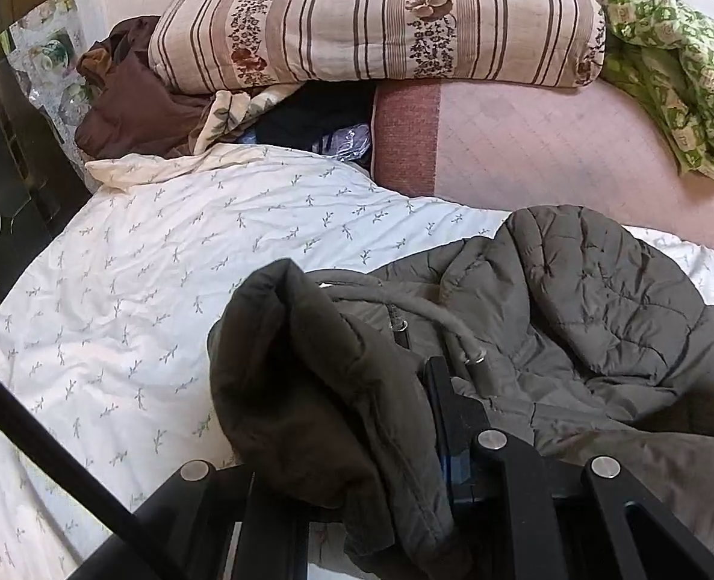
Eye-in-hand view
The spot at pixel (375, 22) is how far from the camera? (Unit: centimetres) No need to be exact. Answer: Depth: 42 cm.
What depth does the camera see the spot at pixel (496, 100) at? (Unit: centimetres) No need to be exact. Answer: The camera is 48 cm from the spot at pixel (496, 100).
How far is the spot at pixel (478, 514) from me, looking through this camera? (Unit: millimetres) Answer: Somewhere near 64 mm.
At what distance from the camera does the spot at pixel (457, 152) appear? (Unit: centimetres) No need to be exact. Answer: Estimated at 52 cm.
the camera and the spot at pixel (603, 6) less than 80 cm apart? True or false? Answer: True
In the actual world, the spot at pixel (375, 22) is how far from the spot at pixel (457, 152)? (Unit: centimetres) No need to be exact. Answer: About 23 cm, straight-line.
